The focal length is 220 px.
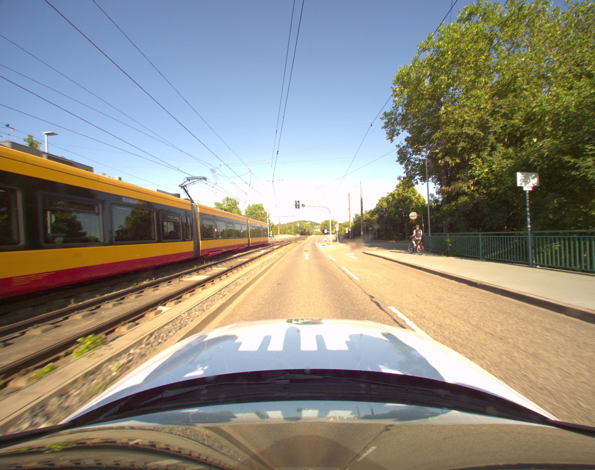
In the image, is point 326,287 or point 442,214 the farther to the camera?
point 442,214

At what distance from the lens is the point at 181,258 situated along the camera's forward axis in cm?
1068

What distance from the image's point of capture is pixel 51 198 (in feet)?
17.2

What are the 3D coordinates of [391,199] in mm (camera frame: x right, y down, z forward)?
(17481, -6524, 43347)

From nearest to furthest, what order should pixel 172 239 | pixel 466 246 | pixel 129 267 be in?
1. pixel 129 267
2. pixel 172 239
3. pixel 466 246

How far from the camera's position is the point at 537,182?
8568mm

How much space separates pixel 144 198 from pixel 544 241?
50.6ft

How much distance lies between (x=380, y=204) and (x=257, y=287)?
148ft

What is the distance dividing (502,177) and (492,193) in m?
1.25

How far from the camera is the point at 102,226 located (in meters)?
9.19

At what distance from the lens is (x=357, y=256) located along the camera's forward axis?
48.1 feet

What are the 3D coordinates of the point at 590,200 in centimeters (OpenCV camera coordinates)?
(828, -92, 637)

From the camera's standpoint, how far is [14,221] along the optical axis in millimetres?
4734

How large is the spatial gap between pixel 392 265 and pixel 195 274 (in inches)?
346

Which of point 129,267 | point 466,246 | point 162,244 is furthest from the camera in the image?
point 466,246

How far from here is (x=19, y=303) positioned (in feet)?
16.4

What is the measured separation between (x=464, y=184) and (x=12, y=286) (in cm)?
1825

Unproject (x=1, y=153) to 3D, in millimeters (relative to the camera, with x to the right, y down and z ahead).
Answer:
(-5972, -1566, 4425)

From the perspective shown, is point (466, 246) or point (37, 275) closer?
point (37, 275)

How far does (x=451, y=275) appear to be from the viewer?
7.39 m

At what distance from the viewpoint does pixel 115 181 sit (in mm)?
7117

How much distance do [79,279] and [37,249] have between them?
4.13 feet
